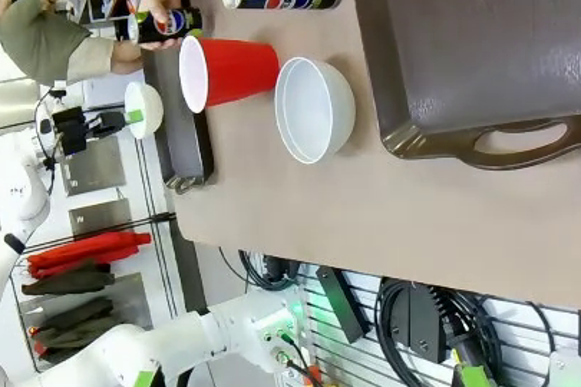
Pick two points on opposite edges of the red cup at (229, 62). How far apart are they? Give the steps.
Real span ≈ 7.8 cm
Opposite edges: (229, 40), (229, 102)
Span in the image = 102 − 40 = 62 px
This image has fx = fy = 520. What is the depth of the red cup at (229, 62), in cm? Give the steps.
Distance = focal length × real span ÷ span in the image = 520 × 7.8 ÷ 62 = 65.4 cm
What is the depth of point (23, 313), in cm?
363.2
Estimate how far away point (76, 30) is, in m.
2.914
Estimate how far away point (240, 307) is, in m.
1.071
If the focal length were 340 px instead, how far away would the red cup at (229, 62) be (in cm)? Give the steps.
Distance = focal length × real span ÷ span in the image = 340 × 7.8 ÷ 62 = 42.8 cm
